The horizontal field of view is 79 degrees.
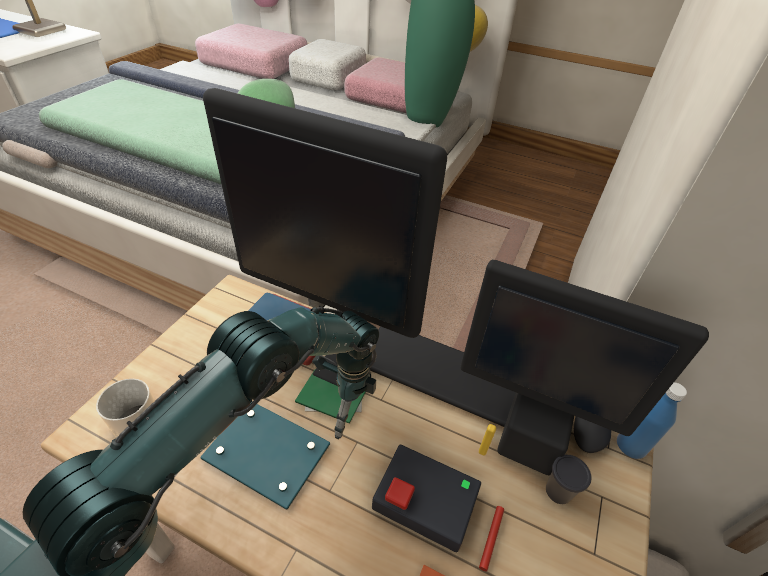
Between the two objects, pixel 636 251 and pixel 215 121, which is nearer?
pixel 215 121

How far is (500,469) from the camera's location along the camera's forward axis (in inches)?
39.19

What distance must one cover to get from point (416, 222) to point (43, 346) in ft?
6.582

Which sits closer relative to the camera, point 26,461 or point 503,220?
point 26,461

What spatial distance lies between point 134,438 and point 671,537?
1.540m

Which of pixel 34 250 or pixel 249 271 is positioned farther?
pixel 34 250

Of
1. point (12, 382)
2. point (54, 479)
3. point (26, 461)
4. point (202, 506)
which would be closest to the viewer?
point (54, 479)

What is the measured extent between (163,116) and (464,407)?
187.0cm

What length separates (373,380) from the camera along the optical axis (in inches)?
34.31

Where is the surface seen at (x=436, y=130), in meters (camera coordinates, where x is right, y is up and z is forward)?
(0.289, 0.867, 2.578)

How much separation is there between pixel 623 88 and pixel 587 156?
503 millimetres

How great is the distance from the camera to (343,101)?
2.710 meters

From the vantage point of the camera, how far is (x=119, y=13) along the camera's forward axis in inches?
166.60

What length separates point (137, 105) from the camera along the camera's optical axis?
216.8cm

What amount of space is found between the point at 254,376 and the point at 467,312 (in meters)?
1.838

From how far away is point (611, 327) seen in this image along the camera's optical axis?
75.5cm

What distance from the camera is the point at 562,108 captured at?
3442 millimetres

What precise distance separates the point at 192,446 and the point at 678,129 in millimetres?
1066

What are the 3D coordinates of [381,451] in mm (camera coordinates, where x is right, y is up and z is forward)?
(-5, -353, 1012)

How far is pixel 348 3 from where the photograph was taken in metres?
3.056

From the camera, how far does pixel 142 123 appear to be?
2038mm

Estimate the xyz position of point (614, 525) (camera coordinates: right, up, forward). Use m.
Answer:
(0.454, -0.468, 0.923)

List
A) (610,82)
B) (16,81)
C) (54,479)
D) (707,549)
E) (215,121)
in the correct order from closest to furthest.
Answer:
1. (54,479)
2. (215,121)
3. (707,549)
4. (16,81)
5. (610,82)
